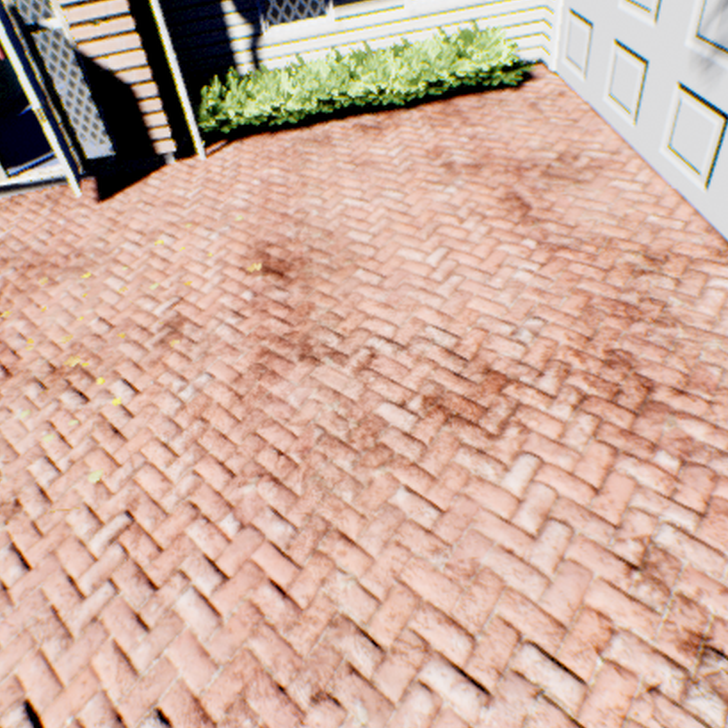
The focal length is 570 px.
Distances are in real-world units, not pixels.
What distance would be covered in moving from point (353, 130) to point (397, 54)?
122 cm

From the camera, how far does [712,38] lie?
4724 mm

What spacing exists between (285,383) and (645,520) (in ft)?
8.33

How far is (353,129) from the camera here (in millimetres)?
8027

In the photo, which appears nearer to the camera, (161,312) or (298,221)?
(161,312)

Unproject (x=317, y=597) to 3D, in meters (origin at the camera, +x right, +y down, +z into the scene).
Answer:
(-0.27, 1.29, 3.16)

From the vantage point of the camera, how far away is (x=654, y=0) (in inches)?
216

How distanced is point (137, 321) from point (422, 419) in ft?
9.89

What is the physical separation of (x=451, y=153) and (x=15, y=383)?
541 centimetres

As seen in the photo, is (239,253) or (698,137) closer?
(698,137)

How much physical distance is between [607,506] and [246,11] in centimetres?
787

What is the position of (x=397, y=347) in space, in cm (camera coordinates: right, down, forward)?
(25, -13, 457)

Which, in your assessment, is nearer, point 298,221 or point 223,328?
point 223,328

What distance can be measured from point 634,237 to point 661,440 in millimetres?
2285

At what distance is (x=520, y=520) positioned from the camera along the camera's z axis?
11.0 ft

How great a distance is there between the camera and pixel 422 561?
10.7ft

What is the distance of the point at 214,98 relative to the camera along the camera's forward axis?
8.00 metres

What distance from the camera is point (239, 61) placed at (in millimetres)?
8244

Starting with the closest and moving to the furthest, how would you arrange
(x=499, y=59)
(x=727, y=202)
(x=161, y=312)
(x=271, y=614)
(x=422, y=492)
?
(x=271, y=614)
(x=422, y=492)
(x=727, y=202)
(x=161, y=312)
(x=499, y=59)

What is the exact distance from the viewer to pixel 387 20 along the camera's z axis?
807cm

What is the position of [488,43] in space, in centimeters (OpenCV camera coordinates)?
(165, -432, 785)

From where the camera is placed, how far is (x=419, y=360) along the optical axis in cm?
444

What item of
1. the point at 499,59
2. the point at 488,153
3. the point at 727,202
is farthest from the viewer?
the point at 499,59
